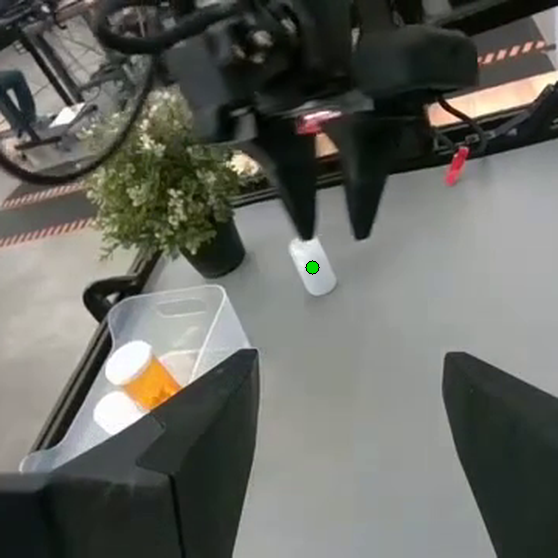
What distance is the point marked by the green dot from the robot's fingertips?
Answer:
15.7in
